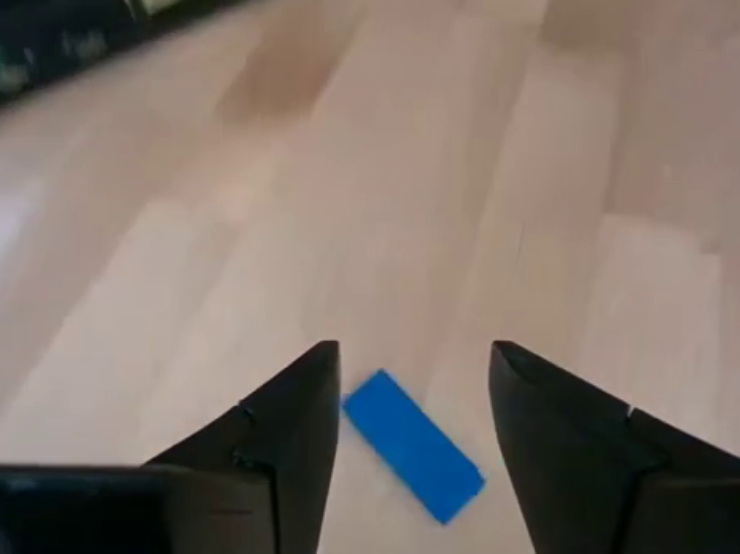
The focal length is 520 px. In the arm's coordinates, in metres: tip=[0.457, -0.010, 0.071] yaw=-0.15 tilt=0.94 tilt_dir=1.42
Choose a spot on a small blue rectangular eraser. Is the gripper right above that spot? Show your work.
Small blue rectangular eraser: pixel (412, 444)
Where the gripper would land: (385, 455)
Offset right in the picture ≈ 0.010 m
Offset up in the picture ≈ 0.003 m
Picture right, in the arm's axes = (cos(yaw), sin(yaw)) = (cos(-0.15), sin(-0.15)) = (0.989, -0.149)
Picture up, in the arm's axes = (-sin(yaw), cos(yaw)) = (0.149, 0.989)
Move = offset right × picture right + offset up × picture up = 0.010 × (0.989, -0.149) + 0.003 × (0.149, 0.989) = (0.010, 0.001) m
New position = tip + move = (0.457, -0.010) + (0.010, 0.001) = (0.467, -0.009) m
Distance to move = √(0.010² + 0.001²) = 0.010 m
Lined up (within 0.02 m)? 0.010 < 0.02, so yes
